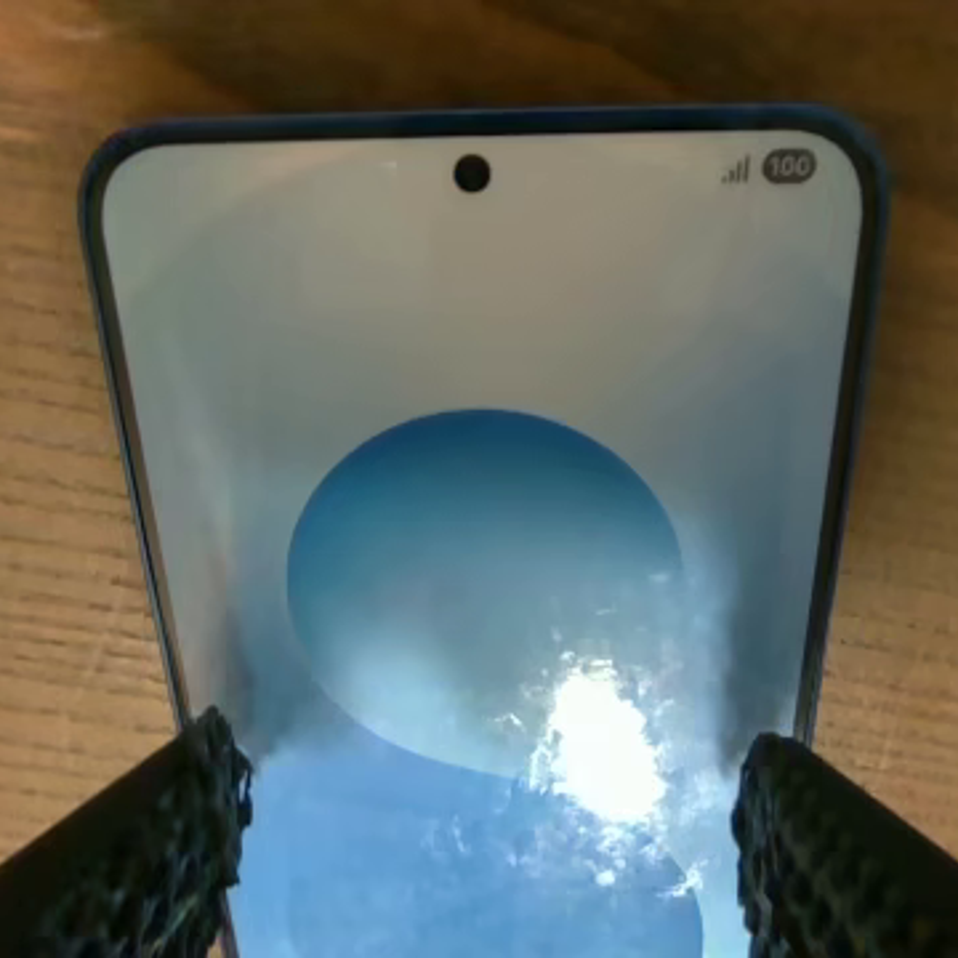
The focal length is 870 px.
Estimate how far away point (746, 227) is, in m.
0.078
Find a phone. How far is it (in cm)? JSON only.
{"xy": [485, 328], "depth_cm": 8.3}
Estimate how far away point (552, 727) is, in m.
0.100
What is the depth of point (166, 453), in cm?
8.9
